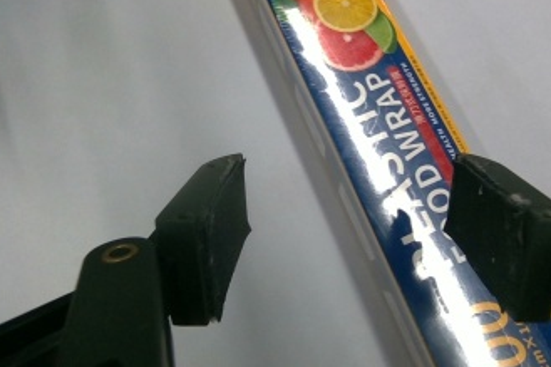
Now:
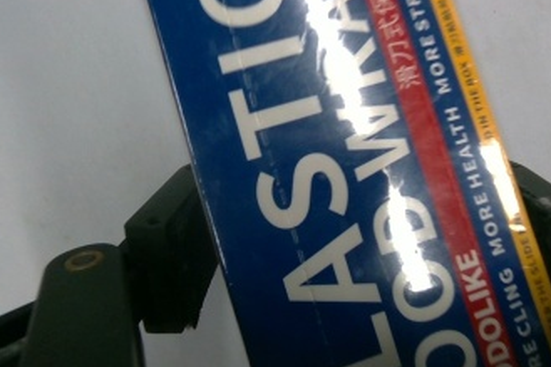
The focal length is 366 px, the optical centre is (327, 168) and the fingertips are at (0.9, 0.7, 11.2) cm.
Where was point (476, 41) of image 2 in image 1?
[456, 95]
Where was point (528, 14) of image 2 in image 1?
[485, 77]
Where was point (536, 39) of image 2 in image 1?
[493, 91]
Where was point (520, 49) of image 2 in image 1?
[483, 98]
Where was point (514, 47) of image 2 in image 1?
[480, 97]
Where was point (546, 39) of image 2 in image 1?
[499, 90]
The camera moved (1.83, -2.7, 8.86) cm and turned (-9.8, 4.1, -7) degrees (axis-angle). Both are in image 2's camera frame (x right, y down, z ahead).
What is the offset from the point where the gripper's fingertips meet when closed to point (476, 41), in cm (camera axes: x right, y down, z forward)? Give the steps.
Match in image 1: (456, 95)
Lens distortion: small
With the camera's turn undone = (456, 95) rotated by (9.8, -4.1, 7) degrees = (444, 45)
Parallax in x = 444 − 476 = -32 px
Pixels from centre = 444 − 327 = 117 px
Depth = (focal length × move right − pixels from centre × move ahead) / parallax = (366 × 1.83 − 117 × 8.86) / (-32) = (669.78 − 1036.62) / (-32) = -366.84 / (-32) = 11.5 cm
Right of the camera = (x − centre x) × depth / focal length = (476 − 327) × 11.5 / 366 = 4.7 cm
Down from the camera = (y − centre y) × depth / focal length = (41 − 168) × 11.5 / 366 = -4.0 cm
Offset = (right, down, depth) − fingertips = (4.7, -4.0, 11.5) − (0.9, 0.7, 11.2) = (3.8, -4.7, 0.3) cm
Between the fingers? no
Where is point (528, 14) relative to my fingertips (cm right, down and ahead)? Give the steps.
Match in image 1: (485, 77)
Lens distortion: small
With the camera's turn undone = (485, 77) rotated by (9.8, -4.1, 7) degrees = (476, 30)
Parallax in x = 476 − 528 = -52 px
Pixels from centre = 476 − 327 = 149 px
Depth = (focal length × move right − pixels from centre × move ahead) / parallax = (366 × 1.83 − 149 × 8.86) / (-52) = (669.78 − 1320.14) / (-52) = -650.36 / (-52) = 12.5 cm
Right of the camera = (x − centre x) × depth / focal length = (528 − 327) × 12.5 / 366 = 6.9 cm
Down from the camera = (y − centre y) × depth / focal length = (14 − 168) × 12.5 / 366 = -5.3 cm
Offset = (right, down, depth) − fingertips = (6.9, -5.3, 12.5) − (0.9, 0.7, 11.2) = (6.0, -6.0, 1.3) cm
Between the fingers? no
